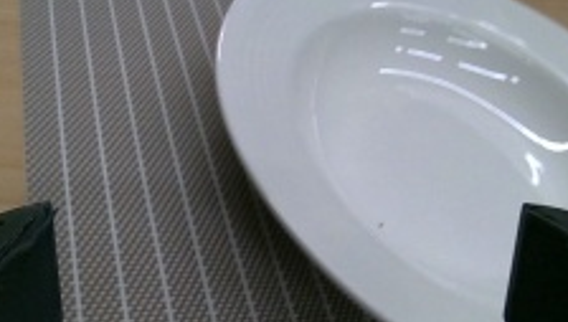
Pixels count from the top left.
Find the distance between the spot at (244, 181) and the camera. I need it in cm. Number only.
20.1
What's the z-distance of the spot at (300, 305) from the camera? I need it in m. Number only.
0.174
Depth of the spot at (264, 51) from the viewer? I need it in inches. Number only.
7.9
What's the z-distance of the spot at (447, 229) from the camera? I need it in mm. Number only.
211
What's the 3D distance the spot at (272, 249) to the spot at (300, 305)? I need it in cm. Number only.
2.1
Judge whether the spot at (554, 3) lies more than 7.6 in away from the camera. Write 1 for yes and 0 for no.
1
